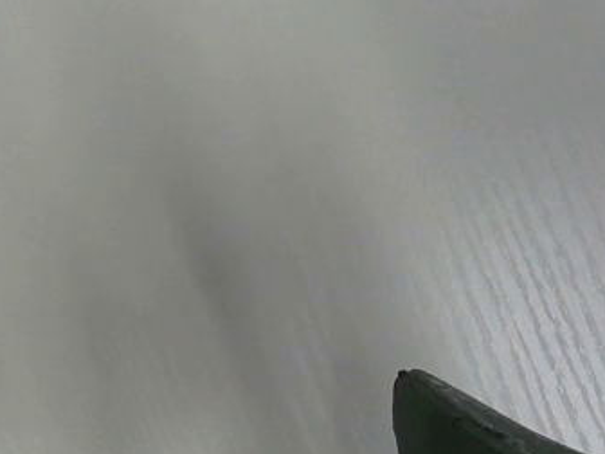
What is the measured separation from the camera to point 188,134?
0.703 ft

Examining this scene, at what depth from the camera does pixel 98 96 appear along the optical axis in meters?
0.22

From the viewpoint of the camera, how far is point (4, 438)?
0.21 metres

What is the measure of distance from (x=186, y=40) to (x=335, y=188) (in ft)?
0.19

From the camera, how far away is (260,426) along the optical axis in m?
0.20

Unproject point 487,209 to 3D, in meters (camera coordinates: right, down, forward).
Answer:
(0.045, -0.004, 0.208)

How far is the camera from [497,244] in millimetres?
207

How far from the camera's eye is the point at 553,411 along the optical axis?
20.2 cm

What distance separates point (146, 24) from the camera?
0.716 ft

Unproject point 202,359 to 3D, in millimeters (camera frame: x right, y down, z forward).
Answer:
(-28, 36, 208)

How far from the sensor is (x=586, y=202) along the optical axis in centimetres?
20.6

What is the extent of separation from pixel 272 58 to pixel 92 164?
5.8 centimetres

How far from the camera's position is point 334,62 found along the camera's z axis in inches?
8.42

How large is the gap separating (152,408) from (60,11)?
116 millimetres

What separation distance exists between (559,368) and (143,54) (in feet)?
0.45

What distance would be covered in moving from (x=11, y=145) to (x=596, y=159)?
15.6 centimetres

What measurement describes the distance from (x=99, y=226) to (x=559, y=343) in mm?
123

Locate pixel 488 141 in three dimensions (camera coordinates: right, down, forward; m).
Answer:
(0.046, -0.021, 0.209)
